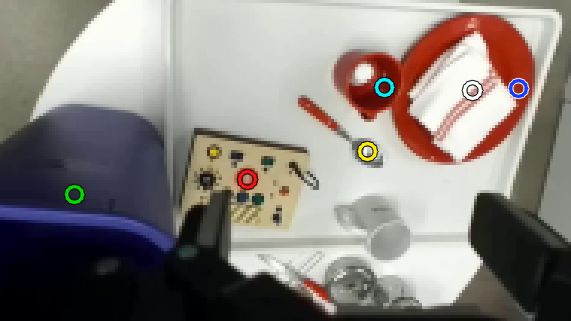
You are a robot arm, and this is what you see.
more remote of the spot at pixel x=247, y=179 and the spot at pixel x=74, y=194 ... spot at pixel x=247, y=179
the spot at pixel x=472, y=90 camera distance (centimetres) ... 74.2
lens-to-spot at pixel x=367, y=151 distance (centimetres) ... 78.4
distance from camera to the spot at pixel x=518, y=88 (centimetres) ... 79.3
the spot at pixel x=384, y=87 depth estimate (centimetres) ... 72.0
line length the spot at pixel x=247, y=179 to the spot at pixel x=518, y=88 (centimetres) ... 49.7
